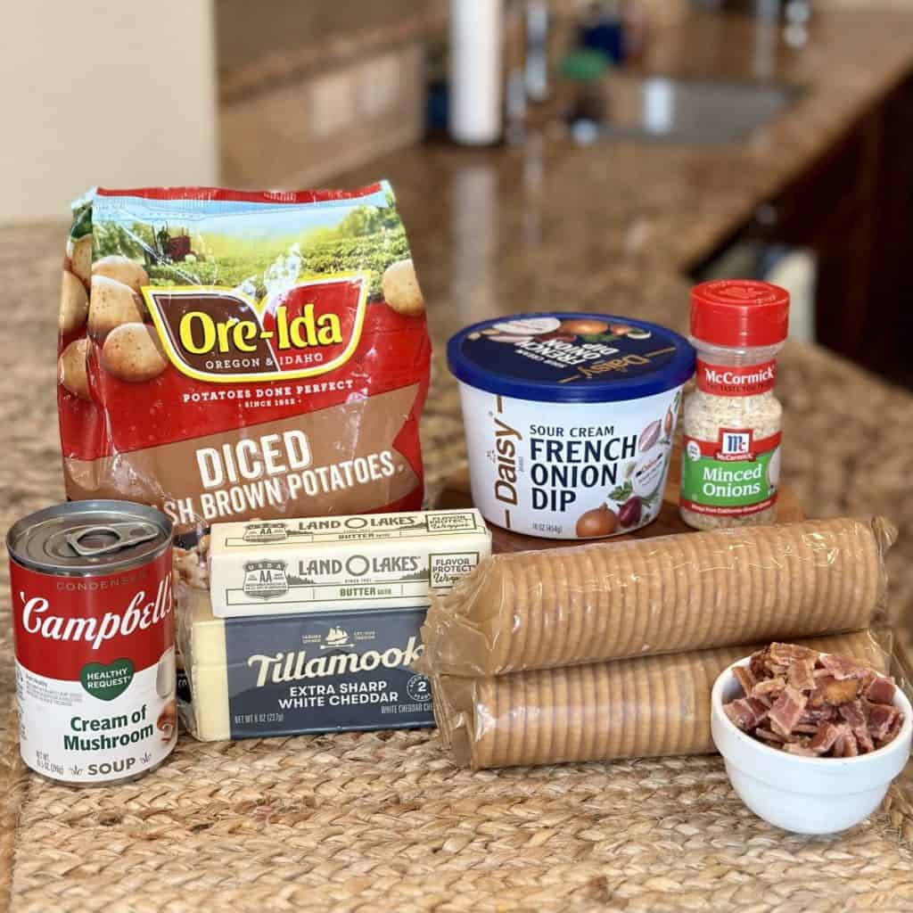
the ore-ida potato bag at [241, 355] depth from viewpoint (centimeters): 93.6
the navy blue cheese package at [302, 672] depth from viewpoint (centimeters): 89.3
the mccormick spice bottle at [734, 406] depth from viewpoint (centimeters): 96.0
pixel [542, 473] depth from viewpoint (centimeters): 94.9
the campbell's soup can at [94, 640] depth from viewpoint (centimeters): 83.9
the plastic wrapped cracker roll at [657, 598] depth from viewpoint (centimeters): 86.5
